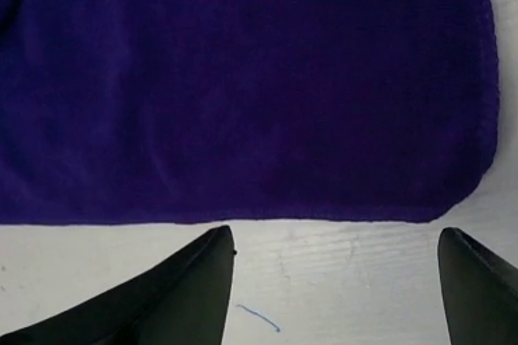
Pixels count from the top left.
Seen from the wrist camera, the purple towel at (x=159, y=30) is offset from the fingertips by 7 cm to the left.
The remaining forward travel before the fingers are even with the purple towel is 11 cm.
